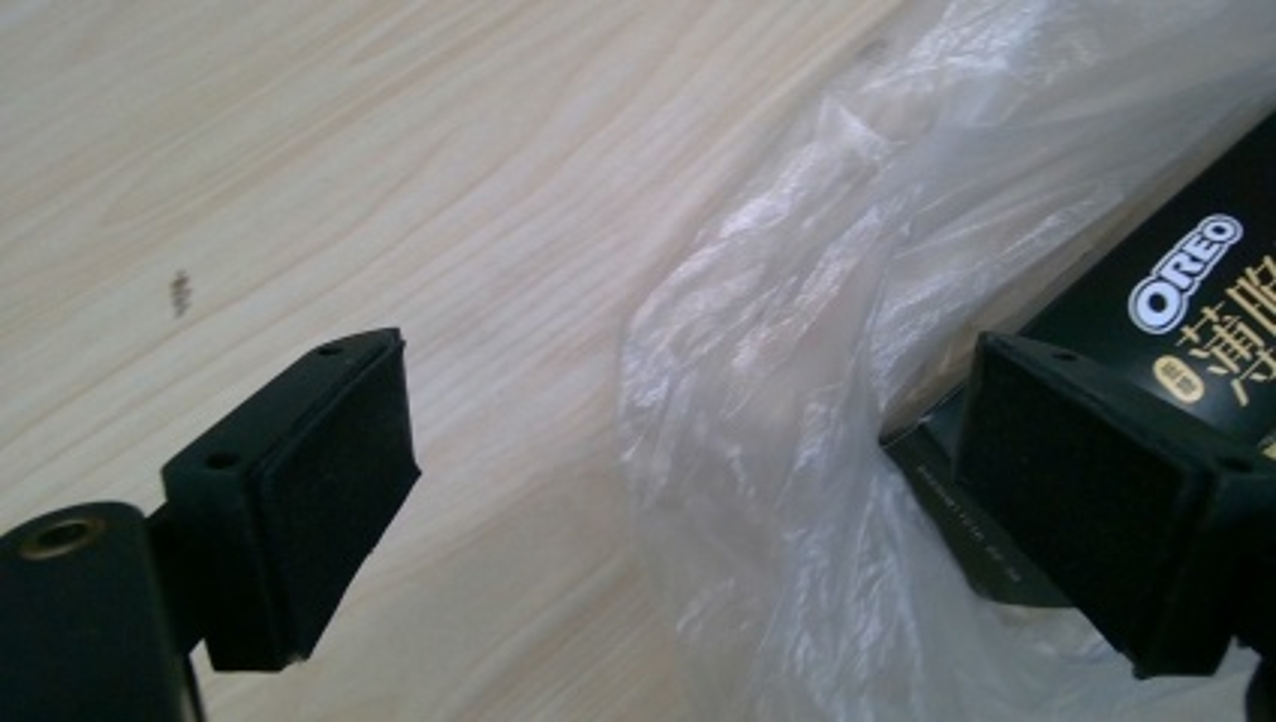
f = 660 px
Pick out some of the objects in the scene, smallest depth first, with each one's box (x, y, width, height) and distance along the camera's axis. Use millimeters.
black Oreo box: [882, 114, 394, 494]; 157 mm
clear plastic bag: [620, 0, 656, 719]; 223 mm

